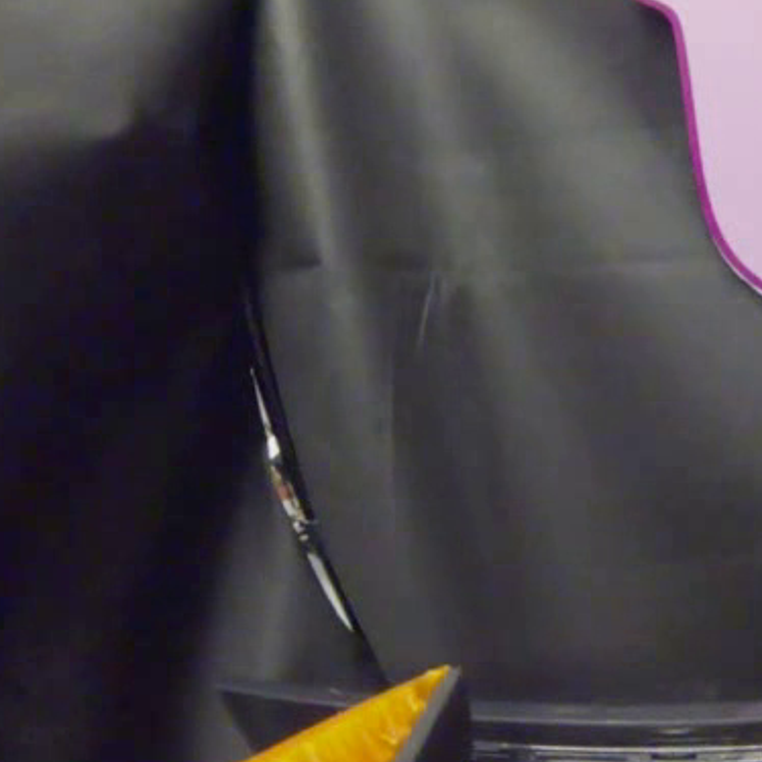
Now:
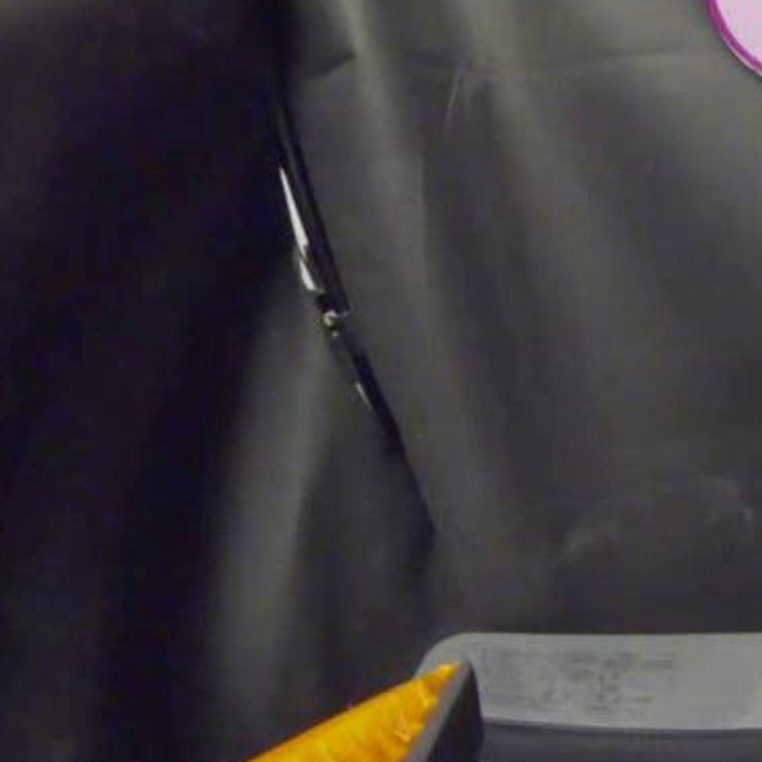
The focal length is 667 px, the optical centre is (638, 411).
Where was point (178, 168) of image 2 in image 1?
[136, 375]
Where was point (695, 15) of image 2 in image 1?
[687, 214]
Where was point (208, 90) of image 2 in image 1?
[167, 286]
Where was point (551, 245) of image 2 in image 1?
[528, 465]
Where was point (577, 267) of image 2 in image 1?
[555, 489]
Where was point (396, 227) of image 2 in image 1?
[365, 454]
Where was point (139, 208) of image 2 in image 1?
[96, 422]
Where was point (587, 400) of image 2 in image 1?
[563, 617]
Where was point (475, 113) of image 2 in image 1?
[451, 321]
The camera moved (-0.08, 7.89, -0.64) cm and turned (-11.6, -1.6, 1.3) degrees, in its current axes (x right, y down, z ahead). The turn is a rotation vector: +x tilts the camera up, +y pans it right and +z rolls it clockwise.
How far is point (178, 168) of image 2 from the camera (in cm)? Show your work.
Same point in image 1: (136, 375)
Lens distortion: too large to triangulate
Depth ≈ 26.7 cm
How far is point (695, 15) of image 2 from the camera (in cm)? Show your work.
Same point in image 1: (687, 214)
Lens distortion: too large to triangulate
Depth ≈ 34.3 cm
